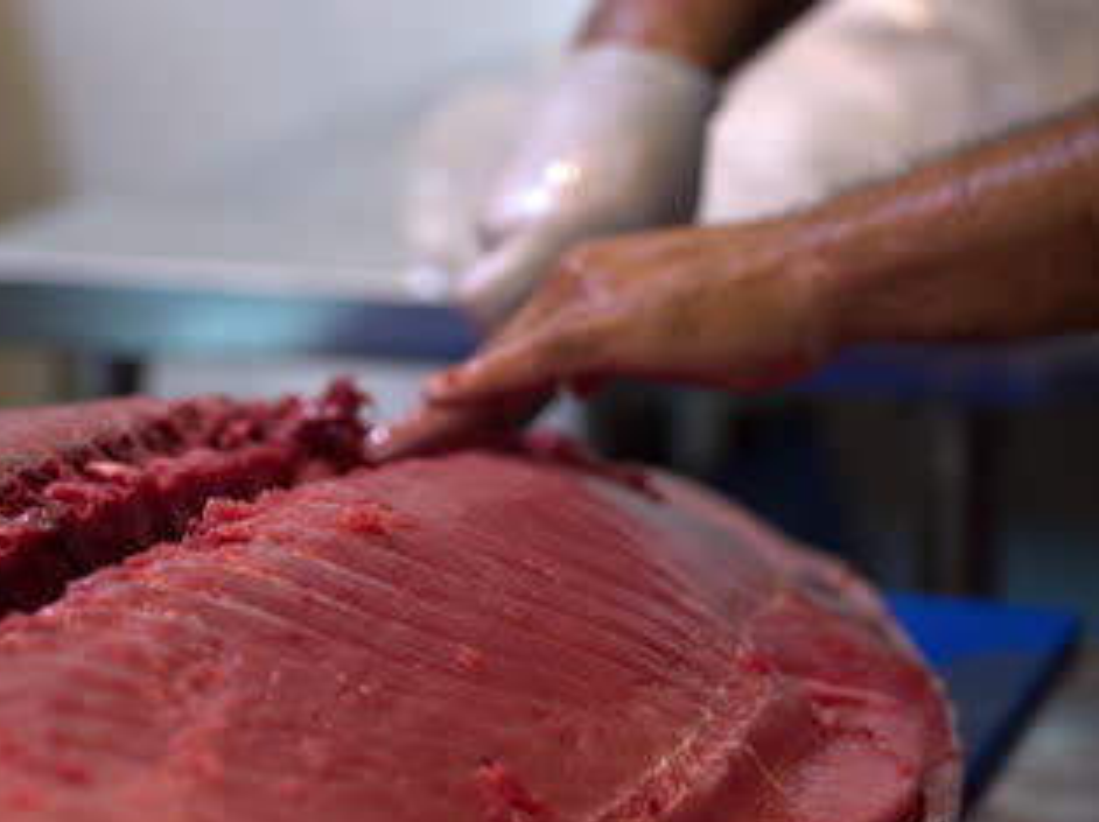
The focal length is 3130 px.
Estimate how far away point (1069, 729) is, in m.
1.268
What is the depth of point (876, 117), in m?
1.674
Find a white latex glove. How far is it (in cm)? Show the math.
Location: (589, 169)
Edge pixels: (463, 309), (687, 64)
Size in pixels = √((687 - 463)² + (309 - 64)²) = 332 px
Actual size ≈ 14.0 cm
Depth = focal length · actual size / size in pixels = 3130 · 14.0 / 332 = 132.0 cm
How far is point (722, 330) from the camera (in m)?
1.179
